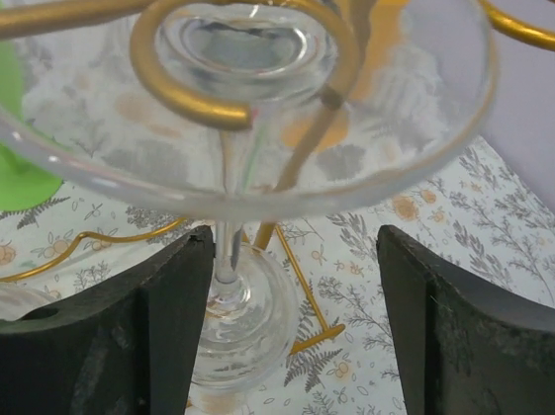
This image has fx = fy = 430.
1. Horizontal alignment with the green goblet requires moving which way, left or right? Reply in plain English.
Horizontally, the green goblet is offset from the gripper to the left.
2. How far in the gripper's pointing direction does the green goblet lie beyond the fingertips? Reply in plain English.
Along where the gripper points, the separation between its tips and the green goblet is 16.3 centimeters.
